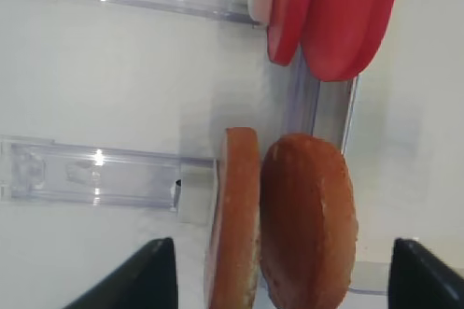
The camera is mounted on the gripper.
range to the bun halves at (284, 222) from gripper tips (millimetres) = 115
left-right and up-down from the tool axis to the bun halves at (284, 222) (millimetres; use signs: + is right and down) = (2, 50)
